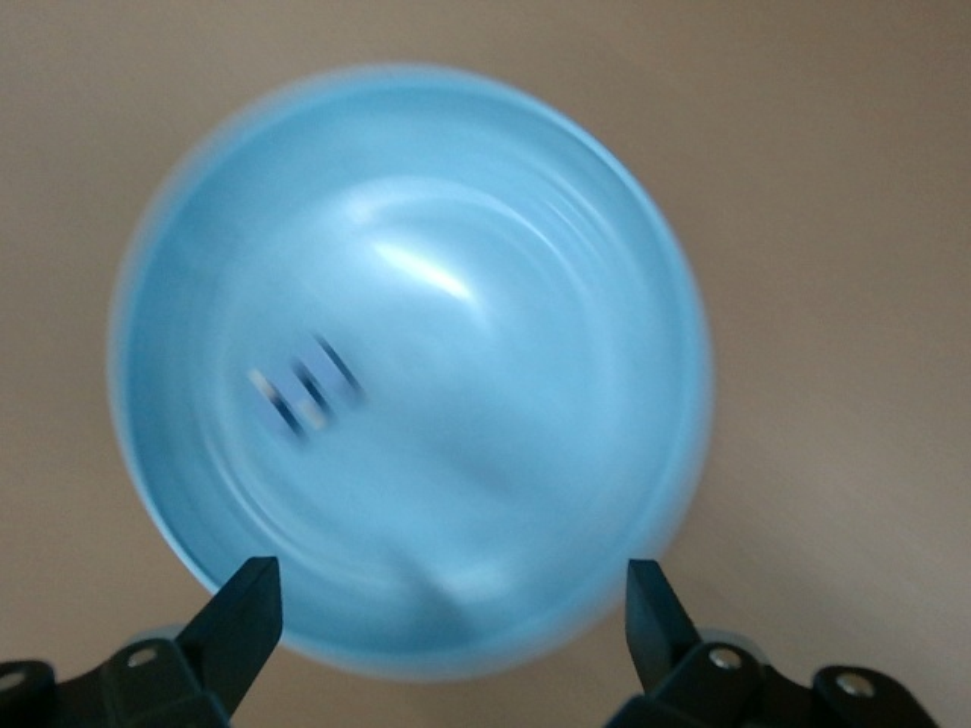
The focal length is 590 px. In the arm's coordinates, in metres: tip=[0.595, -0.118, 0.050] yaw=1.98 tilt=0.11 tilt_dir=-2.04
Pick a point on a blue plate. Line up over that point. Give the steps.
Blue plate: pixel (413, 370)
Going straight down, the gripper lands at: (471, 543)
Offset right in the image ≈ -0.021 m
Offset up in the image ≈ 0.062 m
Image right, in the arm's axes = (cos(yaw), sin(yaw)) = (cos(1.98), sin(1.98)) = (-0.398, 0.917)
Image up, in the arm's axes = (-sin(yaw), cos(yaw)) = (-0.917, -0.398)
Move = offset right × image right + offset up × image up = -0.021 × (-0.398, 0.917) + 0.062 × (-0.917, -0.398) = (-0.048, -0.044) m
Goal = tip + move = (0.595, -0.118) + (-0.048, -0.044) = (0.547, -0.162) m
Length of the move = √((-0.048)² + (-0.044)²) = 0.065 m
Lined up before moving (within 0.02 m)? 0.065 ≥ 0.02, so no
